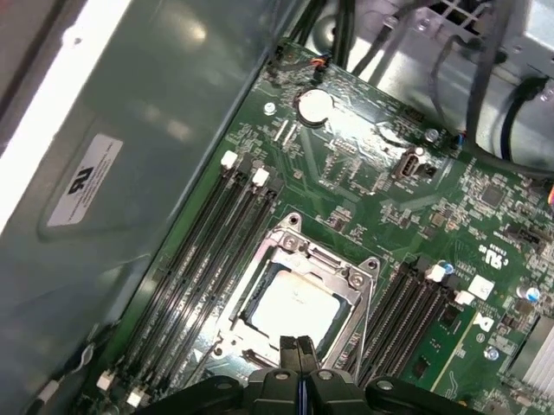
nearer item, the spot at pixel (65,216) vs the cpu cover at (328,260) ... spot at pixel (65,216)
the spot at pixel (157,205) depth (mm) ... 173
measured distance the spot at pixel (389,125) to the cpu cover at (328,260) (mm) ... 91
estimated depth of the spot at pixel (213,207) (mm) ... 209
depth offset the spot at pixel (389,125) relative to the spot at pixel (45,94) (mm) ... 149
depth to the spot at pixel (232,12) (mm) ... 133
